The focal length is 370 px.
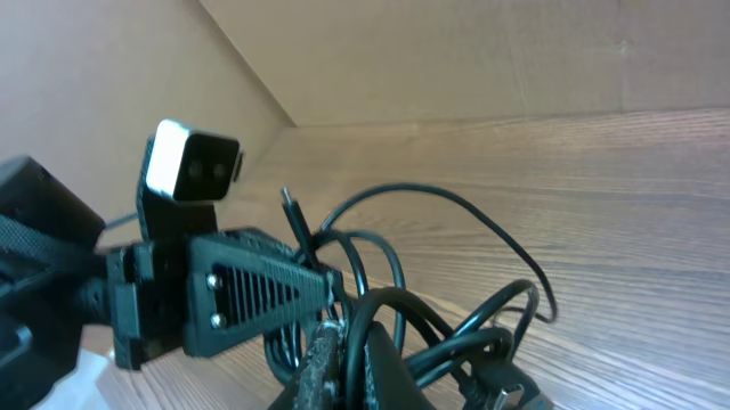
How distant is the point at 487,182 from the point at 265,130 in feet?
2.392

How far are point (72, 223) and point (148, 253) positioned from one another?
8.0 centimetres

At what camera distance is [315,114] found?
1012 mm

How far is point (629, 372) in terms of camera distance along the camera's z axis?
37.6 cm

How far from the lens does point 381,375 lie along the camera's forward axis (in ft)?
0.216

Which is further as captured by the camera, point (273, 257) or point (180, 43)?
point (180, 43)

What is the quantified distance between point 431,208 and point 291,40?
0.497 metres

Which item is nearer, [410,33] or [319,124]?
[410,33]

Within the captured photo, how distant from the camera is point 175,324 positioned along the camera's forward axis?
0.198 metres

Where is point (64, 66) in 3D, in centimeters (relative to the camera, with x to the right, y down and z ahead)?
(-61.2, -28.2, 75.5)

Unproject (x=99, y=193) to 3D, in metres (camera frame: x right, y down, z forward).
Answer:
(-0.590, -0.023, 0.827)

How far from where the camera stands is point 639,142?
0.525 metres

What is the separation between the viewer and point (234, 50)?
1.011 m

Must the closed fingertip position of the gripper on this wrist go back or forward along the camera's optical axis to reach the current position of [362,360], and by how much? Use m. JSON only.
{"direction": "back", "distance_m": 0.019}

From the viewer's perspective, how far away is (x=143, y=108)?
869 mm

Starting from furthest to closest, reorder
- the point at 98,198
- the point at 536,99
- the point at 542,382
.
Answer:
the point at 98,198 > the point at 536,99 > the point at 542,382

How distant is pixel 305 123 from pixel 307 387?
105.7 cm

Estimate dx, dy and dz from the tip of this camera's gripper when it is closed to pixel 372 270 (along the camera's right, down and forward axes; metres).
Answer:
(0.018, 0.079, 0.533)

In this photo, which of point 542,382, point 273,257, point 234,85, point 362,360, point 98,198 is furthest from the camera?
point 234,85

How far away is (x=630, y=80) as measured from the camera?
529 mm

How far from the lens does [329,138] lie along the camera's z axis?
975mm

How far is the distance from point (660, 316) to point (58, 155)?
1046mm

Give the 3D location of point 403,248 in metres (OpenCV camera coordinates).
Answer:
(0.070, 0.077, 0.623)

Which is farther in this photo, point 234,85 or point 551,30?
point 234,85

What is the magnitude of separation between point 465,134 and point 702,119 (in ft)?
1.122

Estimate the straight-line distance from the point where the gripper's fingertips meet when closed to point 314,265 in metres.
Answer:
0.102

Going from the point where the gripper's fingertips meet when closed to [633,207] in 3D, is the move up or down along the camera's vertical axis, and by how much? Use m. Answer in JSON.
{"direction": "up", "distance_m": 0.029}
